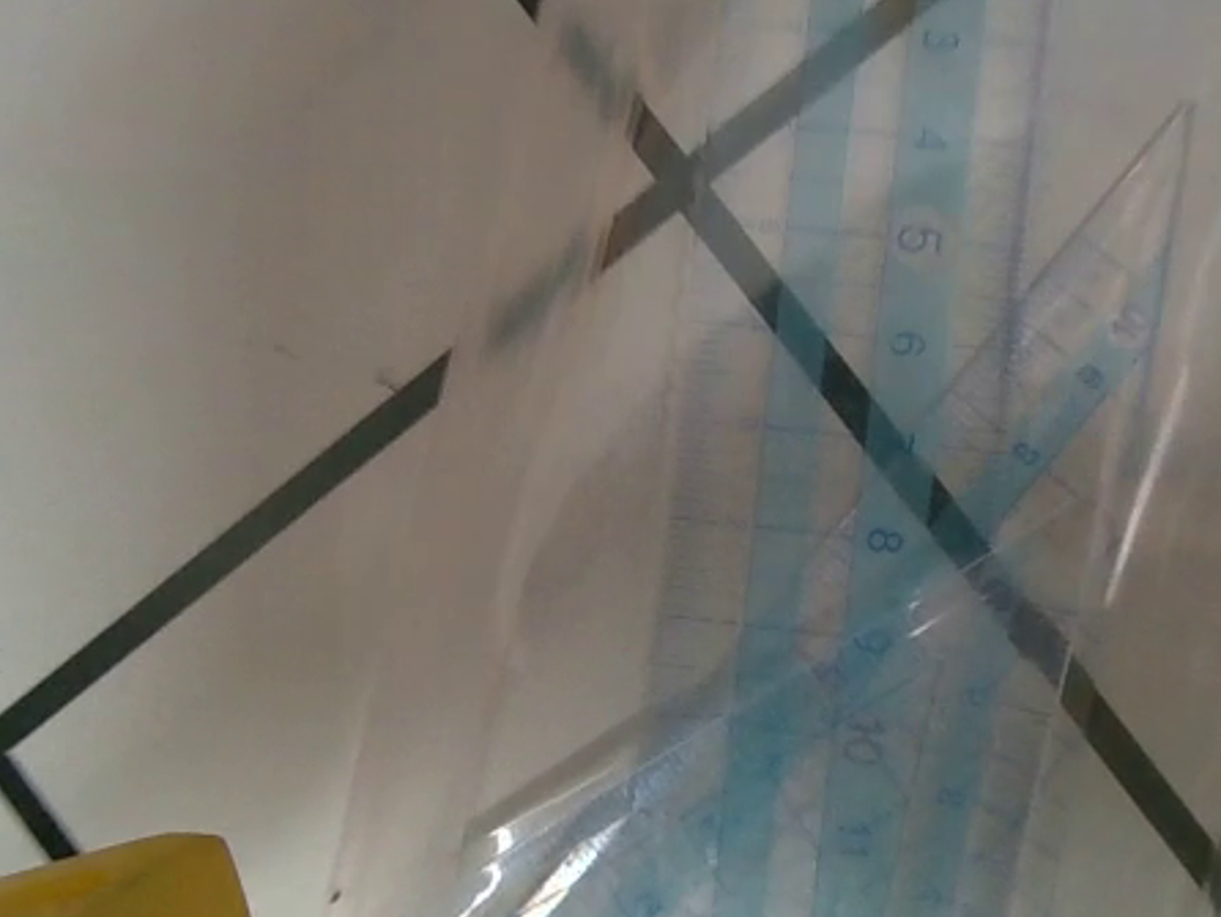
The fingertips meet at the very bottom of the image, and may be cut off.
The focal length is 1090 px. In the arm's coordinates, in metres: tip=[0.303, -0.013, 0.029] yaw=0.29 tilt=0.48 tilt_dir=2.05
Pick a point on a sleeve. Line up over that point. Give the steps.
Sleeve: pixel (913, 644)
Where the gripper would land: (784, 822)
Gap right in the picture: about 0.014 m
Gap up in the picture: about 0.019 m
Picture right, in the arm's axes = (cos(yaw), sin(yaw)) = (cos(0.29), sin(0.29)) = (0.958, 0.286)
Picture up, in the arm's axes = (-sin(yaw), cos(yaw)) = (-0.286, 0.958)
Move = gap right * picture right + gap up * picture up = 0.014 * (0.958, 0.286) + 0.019 * (-0.286, 0.958) = (0.008, 0.022) m
New position = tip + move = (0.303, -0.013) + (0.008, 0.022) = (0.311, 0.009) m
Distance to move = sqrt(0.008^2 + 0.022^2) = 0.023 m
Lined up before moving (within 0.02 m)? 0.023 >= 0.02, so no
